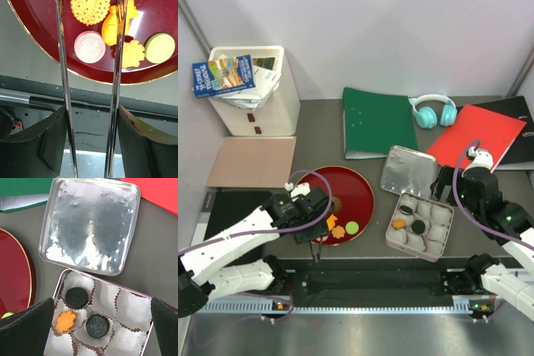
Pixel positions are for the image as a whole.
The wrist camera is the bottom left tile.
- what is distance of the orange flower near (65, 320) to the camera
Report lengths in inches. Digits only.
= 12.7
- The orange flower near (65, 320) - right of the hand or not? True or false?
= false
